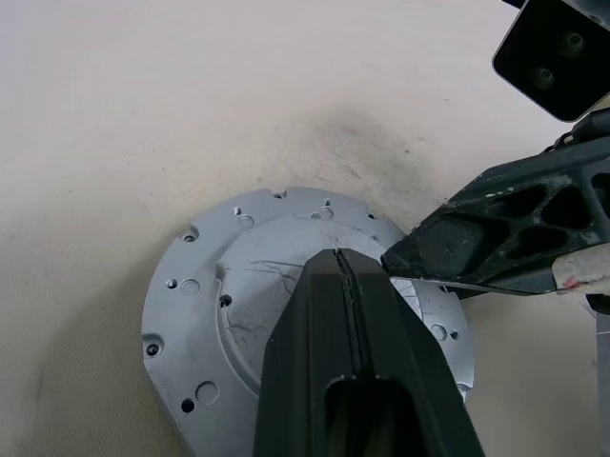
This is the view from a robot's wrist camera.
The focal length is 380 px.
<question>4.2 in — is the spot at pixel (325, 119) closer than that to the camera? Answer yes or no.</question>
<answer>No.</answer>
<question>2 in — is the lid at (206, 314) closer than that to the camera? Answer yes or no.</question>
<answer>No.</answer>
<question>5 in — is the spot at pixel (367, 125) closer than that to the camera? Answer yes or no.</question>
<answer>No.</answer>
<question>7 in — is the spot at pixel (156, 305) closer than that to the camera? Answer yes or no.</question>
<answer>Yes.</answer>
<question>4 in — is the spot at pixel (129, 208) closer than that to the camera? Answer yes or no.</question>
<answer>No.</answer>
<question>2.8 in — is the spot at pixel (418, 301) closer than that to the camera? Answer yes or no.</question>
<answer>No.</answer>
